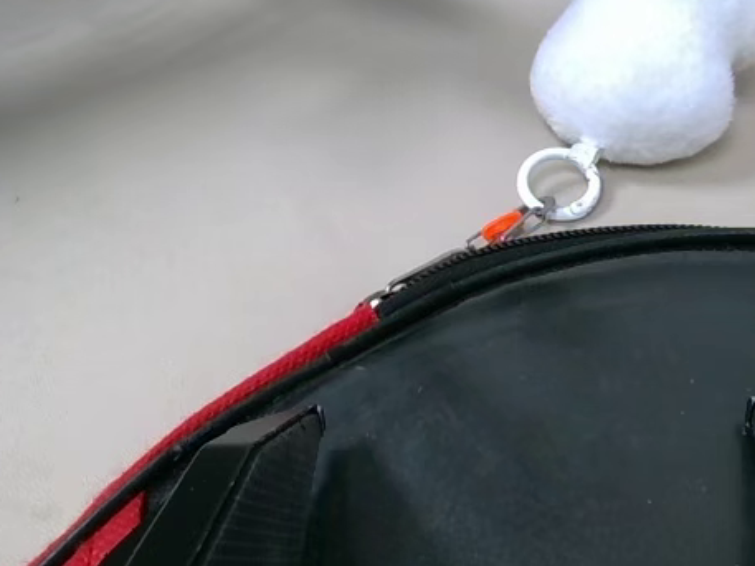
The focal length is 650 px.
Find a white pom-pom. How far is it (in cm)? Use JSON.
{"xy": [633, 70], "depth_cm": 14.4}
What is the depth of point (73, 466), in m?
0.118
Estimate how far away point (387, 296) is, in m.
0.117
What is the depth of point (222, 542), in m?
0.063
